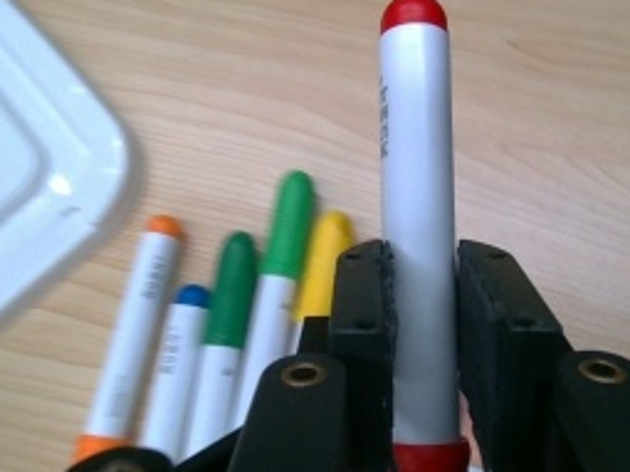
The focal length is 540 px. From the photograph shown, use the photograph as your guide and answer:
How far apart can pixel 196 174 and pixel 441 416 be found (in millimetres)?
185

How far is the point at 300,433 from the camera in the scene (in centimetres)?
6.1

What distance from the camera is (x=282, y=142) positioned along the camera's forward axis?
9.86 inches

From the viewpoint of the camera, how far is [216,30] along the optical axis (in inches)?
11.09

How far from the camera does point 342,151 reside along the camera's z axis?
0.24m

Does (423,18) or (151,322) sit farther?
(151,322)

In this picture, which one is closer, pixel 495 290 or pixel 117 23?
pixel 495 290

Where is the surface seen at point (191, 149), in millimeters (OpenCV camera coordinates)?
(-56, -40, 258)

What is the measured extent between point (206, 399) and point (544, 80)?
0.20 m

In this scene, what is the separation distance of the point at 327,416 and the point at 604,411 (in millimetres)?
33

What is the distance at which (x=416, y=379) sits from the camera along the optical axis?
0.10 m

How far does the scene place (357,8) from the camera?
270 mm

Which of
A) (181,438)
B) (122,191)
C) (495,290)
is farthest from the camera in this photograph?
(122,191)

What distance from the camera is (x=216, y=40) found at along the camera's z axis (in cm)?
27.9

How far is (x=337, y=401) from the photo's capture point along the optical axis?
6.6 centimetres

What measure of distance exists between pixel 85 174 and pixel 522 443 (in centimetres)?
22.8

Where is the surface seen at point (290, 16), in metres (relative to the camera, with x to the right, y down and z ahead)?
(-0.012, -0.111, 0.276)

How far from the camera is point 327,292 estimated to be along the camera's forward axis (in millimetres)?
204

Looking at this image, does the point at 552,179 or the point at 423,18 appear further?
the point at 552,179

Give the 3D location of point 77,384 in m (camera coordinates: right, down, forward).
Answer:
(-0.095, 0.060, 0.228)

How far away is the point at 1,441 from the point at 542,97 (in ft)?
0.88

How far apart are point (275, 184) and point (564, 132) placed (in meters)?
0.13

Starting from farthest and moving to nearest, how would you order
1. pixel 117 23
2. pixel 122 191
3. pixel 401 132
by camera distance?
pixel 117 23 > pixel 122 191 > pixel 401 132
